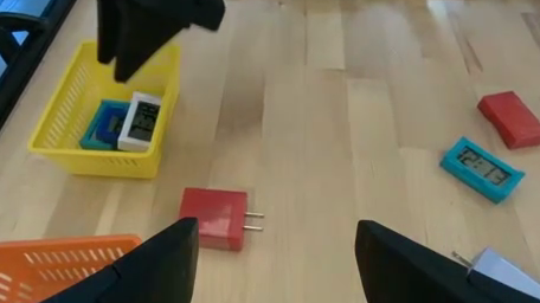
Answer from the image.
1. A horizontal line sweeps down the photo from the top edge. Which of the red plug block at column 217, row 218 or the teal clock at column 483, row 169 does it touch first?
the teal clock
2. In the camera image, which way does the gripper travel when it goes straight from the red plug block at column 217, row 218 over to the teal clock at column 483, row 169: left or right?
right
3. If this photo were rotated 90 degrees clockwise, would the red plug block at column 217, row 218 be above or below the teal clock at column 483, row 169?
above
4. Pushed sideways the long way to the frame's border, which border does the orange bin at column 52, row 270 hit, right or left?
right
